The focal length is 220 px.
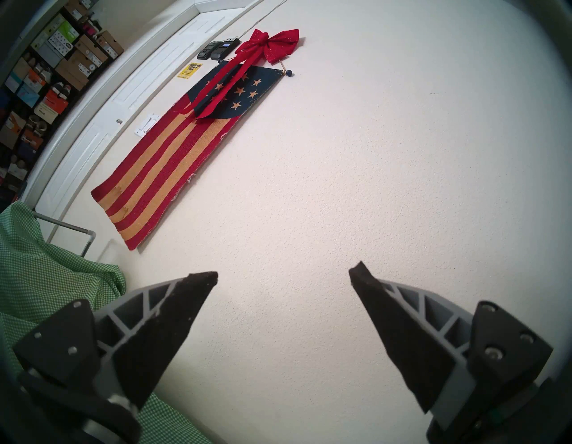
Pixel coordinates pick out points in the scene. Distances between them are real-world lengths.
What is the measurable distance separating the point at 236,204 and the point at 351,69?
523 mm

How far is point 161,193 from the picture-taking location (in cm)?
62.1

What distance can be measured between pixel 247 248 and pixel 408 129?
0.46 meters

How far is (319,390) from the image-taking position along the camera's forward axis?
34.1 centimetres

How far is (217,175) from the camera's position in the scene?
0.59 m

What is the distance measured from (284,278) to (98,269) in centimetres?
47.1

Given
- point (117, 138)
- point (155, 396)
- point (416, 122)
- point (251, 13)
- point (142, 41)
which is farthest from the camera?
point (142, 41)

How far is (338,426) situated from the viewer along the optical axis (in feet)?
1.01

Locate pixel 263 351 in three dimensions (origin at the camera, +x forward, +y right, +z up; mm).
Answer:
(392, -37, -255)

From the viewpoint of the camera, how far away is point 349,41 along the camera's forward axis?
662mm

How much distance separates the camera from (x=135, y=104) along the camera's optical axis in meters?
1.12

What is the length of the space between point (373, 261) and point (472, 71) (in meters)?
0.65

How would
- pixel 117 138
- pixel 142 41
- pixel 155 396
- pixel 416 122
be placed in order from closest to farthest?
pixel 155 396 < pixel 416 122 < pixel 117 138 < pixel 142 41

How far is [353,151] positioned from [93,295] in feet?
2.29

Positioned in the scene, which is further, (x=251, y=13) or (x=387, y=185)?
(x=251, y=13)

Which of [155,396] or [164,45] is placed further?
[164,45]

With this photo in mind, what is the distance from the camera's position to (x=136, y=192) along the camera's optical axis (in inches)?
26.01

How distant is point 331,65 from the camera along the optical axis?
634 mm

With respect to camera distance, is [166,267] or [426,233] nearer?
[426,233]

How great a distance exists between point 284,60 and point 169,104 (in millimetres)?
482

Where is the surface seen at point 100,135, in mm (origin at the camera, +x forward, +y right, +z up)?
(1129, -1094, 491)

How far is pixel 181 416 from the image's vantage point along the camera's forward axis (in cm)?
34.0

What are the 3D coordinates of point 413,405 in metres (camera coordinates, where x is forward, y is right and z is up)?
(0.288, 0.215, -0.312)
